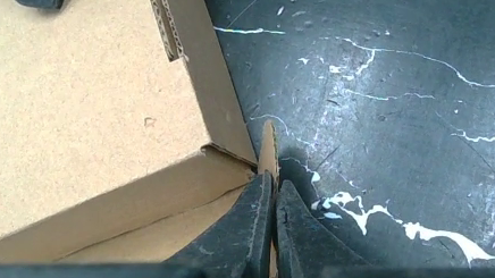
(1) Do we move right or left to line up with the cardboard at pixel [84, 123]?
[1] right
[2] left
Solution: 2
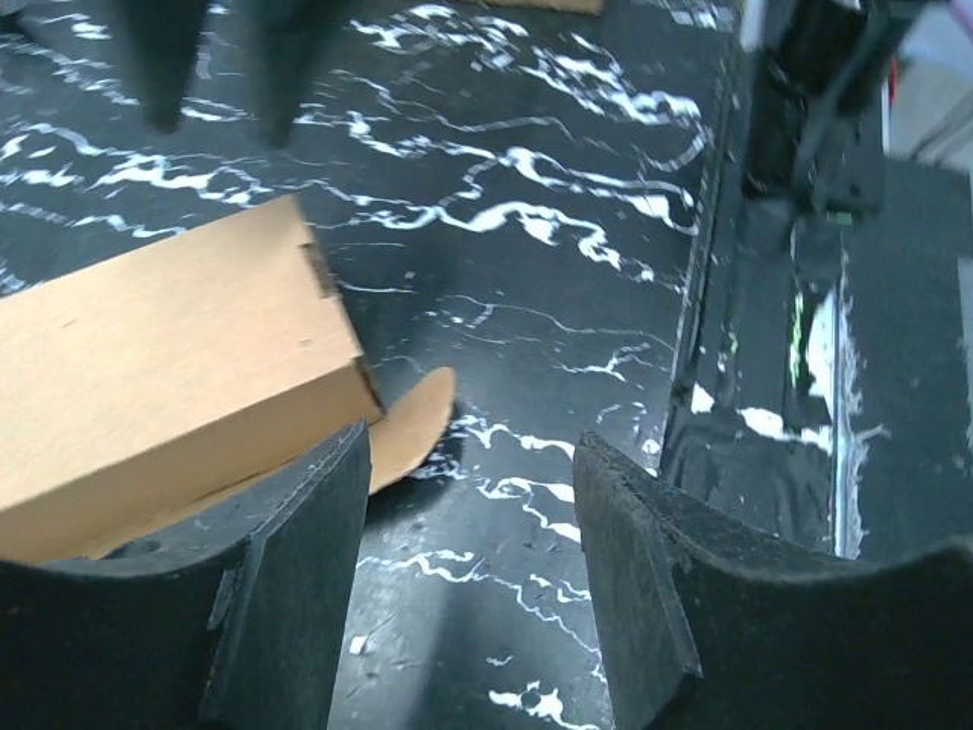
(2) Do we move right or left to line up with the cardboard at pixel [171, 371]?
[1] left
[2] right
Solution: 1
